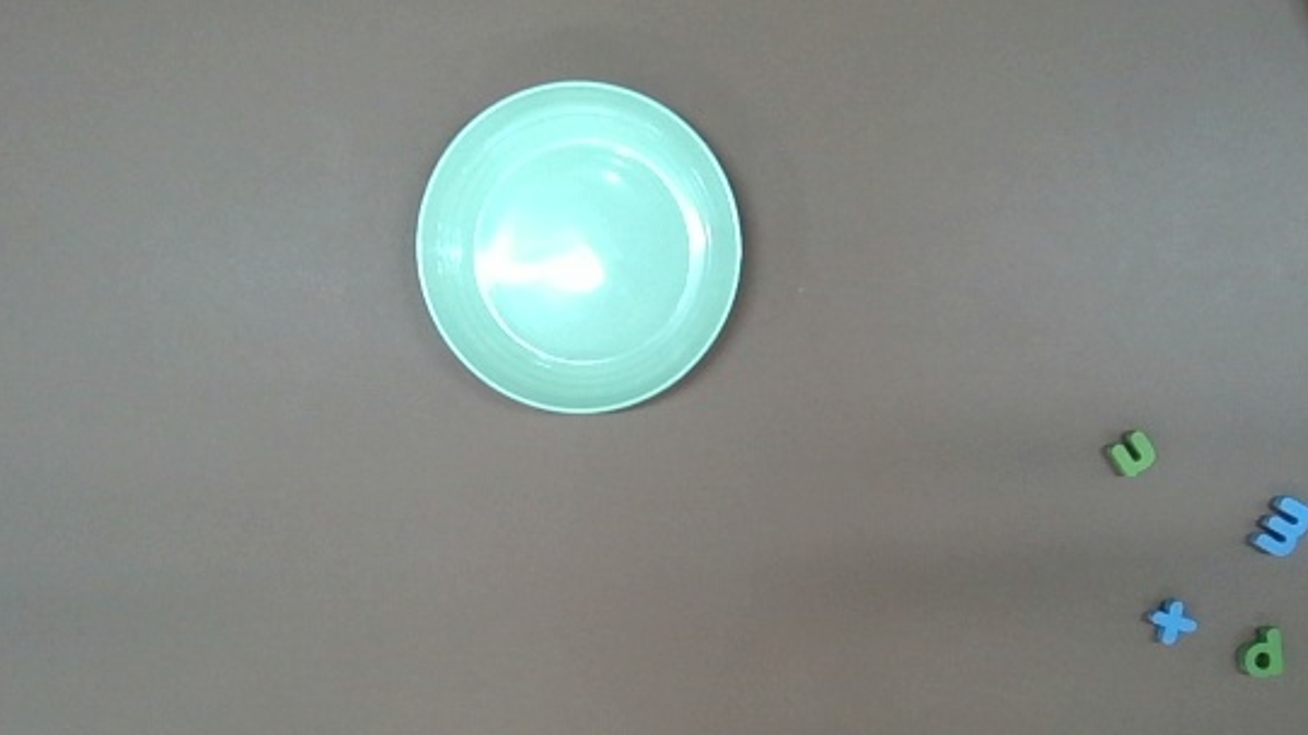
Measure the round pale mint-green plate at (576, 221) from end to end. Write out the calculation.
Actual size ≈ 19.9 cm
Opposite edges: (579, 83), (579, 412)
Size in the image = 412 − 83 = 329 px
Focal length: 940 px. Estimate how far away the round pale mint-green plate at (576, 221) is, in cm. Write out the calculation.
Depth = focal length × actual size ÷ size in the image = 940 × 19.9 ÷ 329 = 56.9 cm
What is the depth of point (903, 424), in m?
0.608
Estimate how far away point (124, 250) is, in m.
0.602
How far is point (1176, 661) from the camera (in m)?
0.625
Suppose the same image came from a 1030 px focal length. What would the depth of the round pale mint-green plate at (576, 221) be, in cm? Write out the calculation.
Depth = focal length × actual size ÷ size in the image = 1030 × 19.9 ÷ 329 = 62.3 cm
